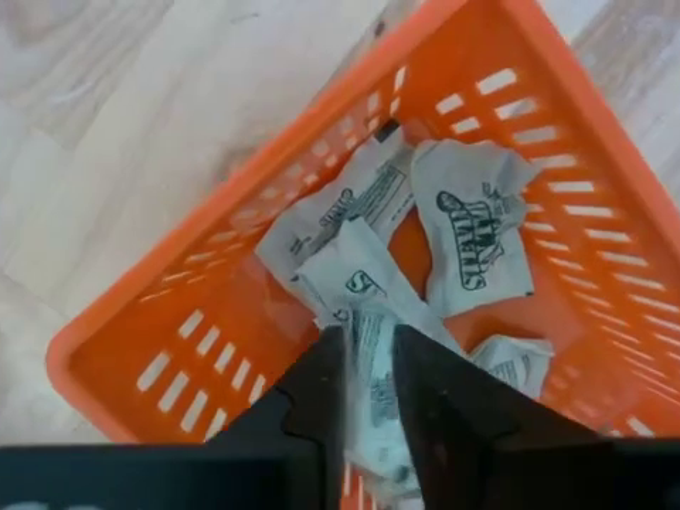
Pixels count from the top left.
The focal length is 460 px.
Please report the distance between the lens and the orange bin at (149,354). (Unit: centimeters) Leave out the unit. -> 10.4
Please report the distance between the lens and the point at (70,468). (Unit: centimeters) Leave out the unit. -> 3.4
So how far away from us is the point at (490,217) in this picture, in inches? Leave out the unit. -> 4.8
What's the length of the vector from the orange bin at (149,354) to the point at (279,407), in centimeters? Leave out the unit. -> 5.1
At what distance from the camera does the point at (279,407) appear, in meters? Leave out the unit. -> 0.067
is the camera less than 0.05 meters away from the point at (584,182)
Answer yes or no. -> No
